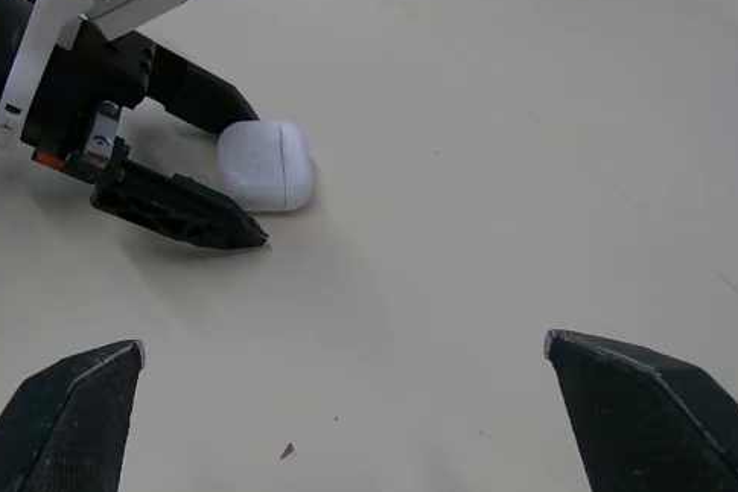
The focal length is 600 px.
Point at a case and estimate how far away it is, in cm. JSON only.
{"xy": [264, 166], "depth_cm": 27.9}
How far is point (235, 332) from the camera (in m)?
0.245
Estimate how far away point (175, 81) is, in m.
0.278
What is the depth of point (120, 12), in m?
0.200
